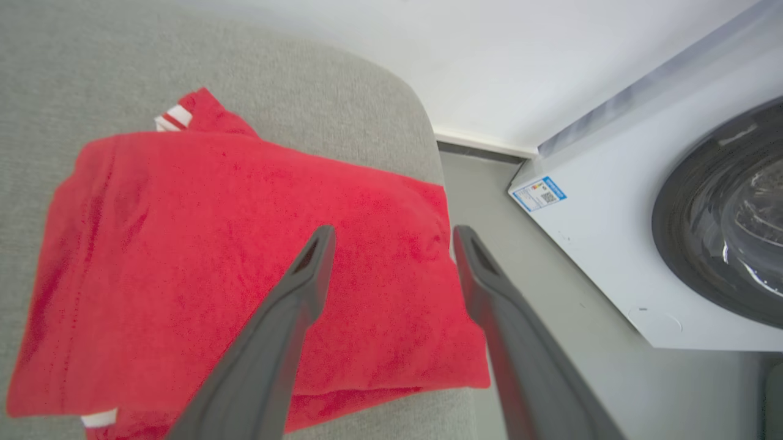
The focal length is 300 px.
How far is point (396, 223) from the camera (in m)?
0.19
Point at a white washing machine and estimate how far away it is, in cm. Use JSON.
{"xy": [612, 244], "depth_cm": 78.0}
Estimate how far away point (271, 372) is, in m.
0.06
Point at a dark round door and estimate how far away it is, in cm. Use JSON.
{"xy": [721, 226], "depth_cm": 53.7}
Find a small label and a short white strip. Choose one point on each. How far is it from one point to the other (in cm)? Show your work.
Small label: pixel (538, 192), depth ≈ 81.1 cm
Short white strip: pixel (97, 419), depth ≈ 11.5 cm
Gap in the image plane ≈ 54.9 cm
Depth gap = 81.1 - 11.5 = 69.6 cm
Straight-line distance = sqrt(gap in the image plane^2 + depth gap^2) = sqrt(54.9^2 + 69.6^2) = 88.6 cm
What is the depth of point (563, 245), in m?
0.88
